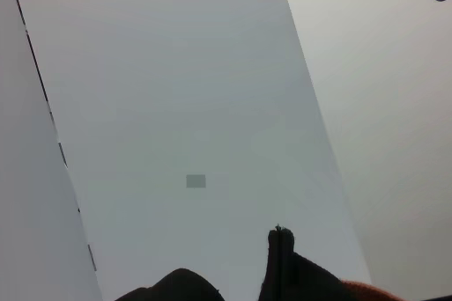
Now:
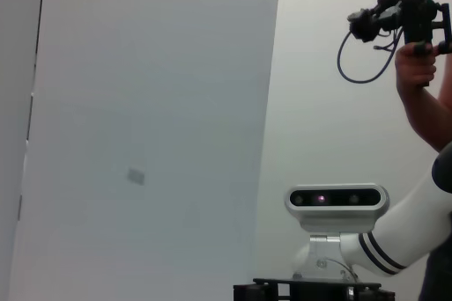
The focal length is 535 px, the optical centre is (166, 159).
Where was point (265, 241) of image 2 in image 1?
[349, 192]
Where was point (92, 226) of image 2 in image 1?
[171, 249]
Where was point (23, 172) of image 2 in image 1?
[81, 221]
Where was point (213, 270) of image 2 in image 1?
[315, 248]
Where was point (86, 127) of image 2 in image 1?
[125, 151]
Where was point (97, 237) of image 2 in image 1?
[180, 258]
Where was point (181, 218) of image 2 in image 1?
[259, 206]
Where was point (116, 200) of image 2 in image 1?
[185, 213]
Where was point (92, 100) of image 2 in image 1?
[120, 122]
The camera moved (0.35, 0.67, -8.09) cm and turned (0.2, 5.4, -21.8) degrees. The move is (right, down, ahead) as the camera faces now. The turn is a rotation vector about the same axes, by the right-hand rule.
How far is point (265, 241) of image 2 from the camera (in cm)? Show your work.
Match in image 1: (349, 192)
Lens distortion: small
Corrected for the turn = (349, 192) rotated by (-0.2, -5.4, 21.8) degrees = (271, 248)
Disparity in y = 248 - 241 = 7 px, too small to triangulate
Depth by eye ≈ 198.3 cm
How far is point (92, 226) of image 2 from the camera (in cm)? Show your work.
Match in image 1: (171, 249)
Lens distortion: small
Corrected for the turn = (171, 249) rotated by (-0.2, -5.4, 21.8) degrees = (87, 237)
Disparity in y = 237 - 226 = 11 px
Pixels from centre = 237 - 159 = 78 px
Depth = (focal length * move down - pixels from centre * move ahead) / disparity = (535 * 0.67 - 78 * (-8.09)) / 11 = (358.45 - (-631.02)) / 11 = 989.47 / 11 = 90.0 cm
